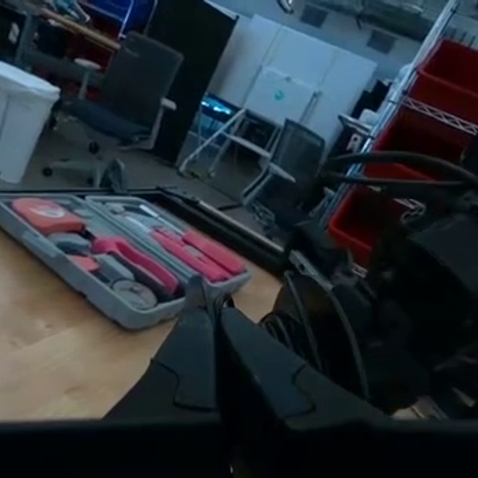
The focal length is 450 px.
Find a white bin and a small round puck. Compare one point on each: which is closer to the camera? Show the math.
White bin: at (17, 96), depth ~ 244.0 cm
Small round puck: at (133, 293), depth ~ 38.3 cm
Depths: 38.3 < 244.0
Answer: small round puck
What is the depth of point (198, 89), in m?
3.775
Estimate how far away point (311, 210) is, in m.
3.140
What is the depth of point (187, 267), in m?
0.476
